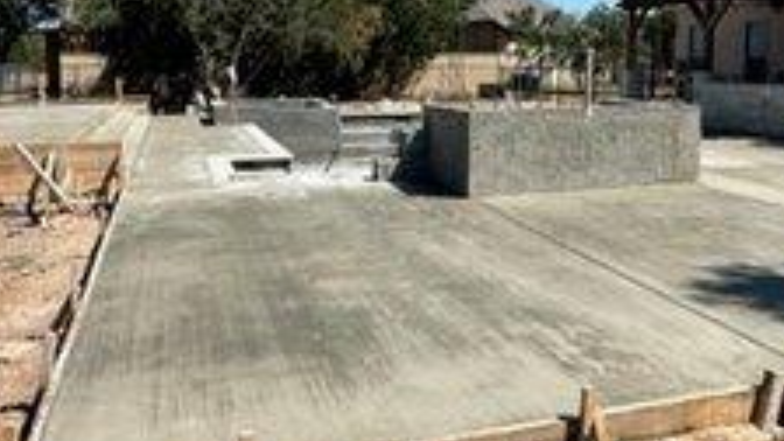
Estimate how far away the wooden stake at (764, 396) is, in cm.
372.1
